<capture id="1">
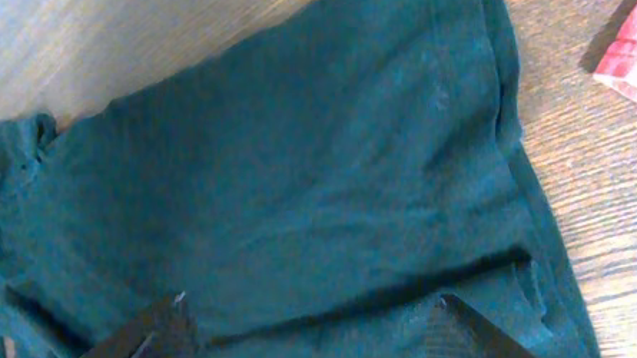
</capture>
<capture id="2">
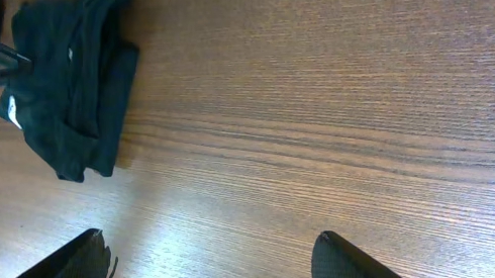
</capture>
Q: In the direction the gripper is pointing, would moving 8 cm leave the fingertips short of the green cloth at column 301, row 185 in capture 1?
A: Yes.
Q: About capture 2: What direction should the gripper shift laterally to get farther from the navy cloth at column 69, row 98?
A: Right.
